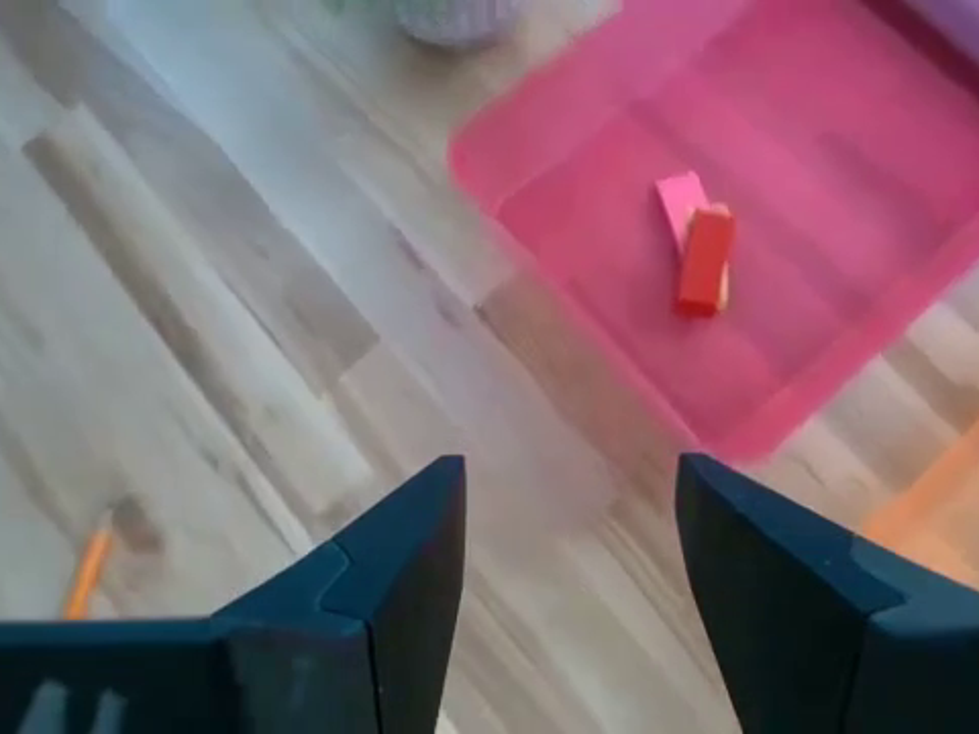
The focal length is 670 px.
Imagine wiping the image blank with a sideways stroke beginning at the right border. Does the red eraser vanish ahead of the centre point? yes
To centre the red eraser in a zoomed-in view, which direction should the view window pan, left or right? right
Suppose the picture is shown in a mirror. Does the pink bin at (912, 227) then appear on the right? no
